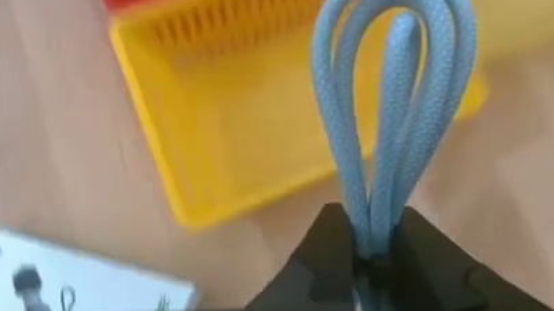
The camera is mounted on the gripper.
Q: I want to know how far point 10,180 is from the camera.
A: Approximately 268 millimetres.
Q: Would point 437,81 be more than 100 millimetres from the camera in this shot? Write 1 for yes and 0 for no.
A: 0
Q: Has point 96,72 got more than 600 millimetres of space between it and the camera? Write 1 for yes and 0 for no.
A: 0
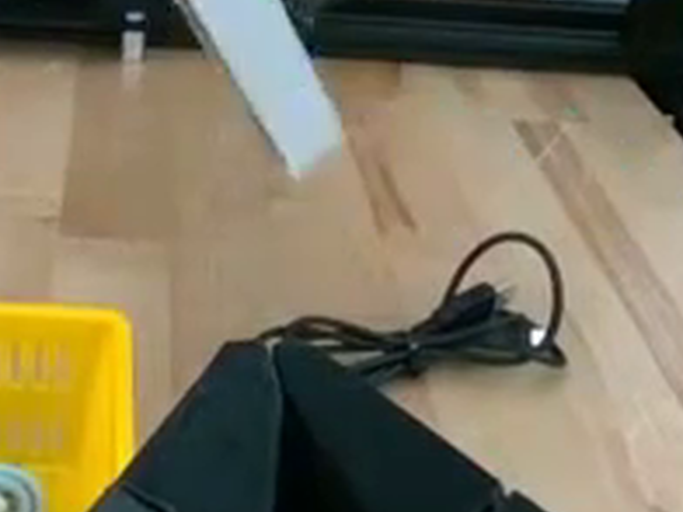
Q: I want to know how far point 419,158 is from the camera.
A: Approximately 584 millimetres.
Q: Would point 541,224 be more than 400 millimetres from the camera in this shot? Write 1 for yes and 0 for no.
A: 1
Q: Has point 179,144 got more than 940 millimetres of space between it and the camera? Write 1 for yes and 0 for no.
A: 0
